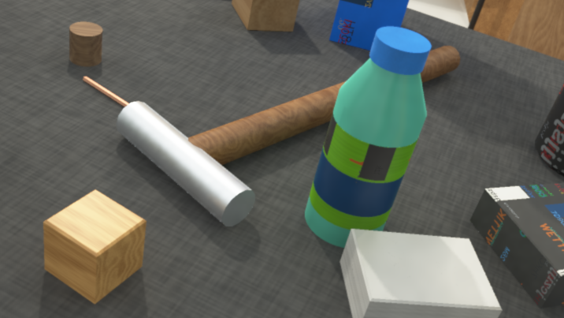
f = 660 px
I want to know how far the bottle at pixel (370, 138) is from the spot at pixel (324, 212).
6.2 cm.
How far away from the viewer does the bottle at pixel (370, 138) sit?
35.9 cm.
Range to the block at pixel (94, 245)?
31.6 cm.
Quick one: depth of the cylinder at pixel (85, 43)?
50.6 cm.
The spot at pixel (507, 50) vs the hammer at pixel (237, 141): is the first one nearer the camera? Return a boolean.
False
What is the distance between the camera and the spot at pixel (563, 215)?
42.7 cm.
